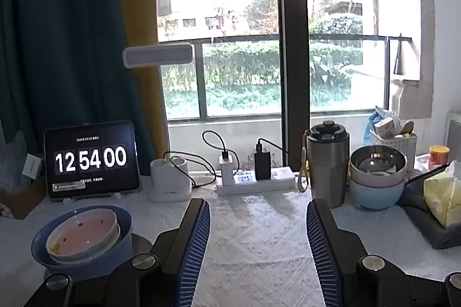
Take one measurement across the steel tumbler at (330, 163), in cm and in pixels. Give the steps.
Physical size ≈ 7.7 cm
Endpoints: (308, 163), (347, 163)
Size in pixels = 347 - 308 = 39 px
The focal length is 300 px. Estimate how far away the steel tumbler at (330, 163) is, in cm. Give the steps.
Distance from the camera = focal length * physical size / size in pixels = 300 * 7.7 / 39 = 59.2 cm
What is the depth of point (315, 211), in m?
0.109
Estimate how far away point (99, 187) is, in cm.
63.6
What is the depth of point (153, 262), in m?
0.077
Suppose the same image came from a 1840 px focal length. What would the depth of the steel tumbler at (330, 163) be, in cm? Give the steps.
Distance from the camera = focal length * physical size / size in pixels = 1840 * 7.7 / 39 = 363.3 cm
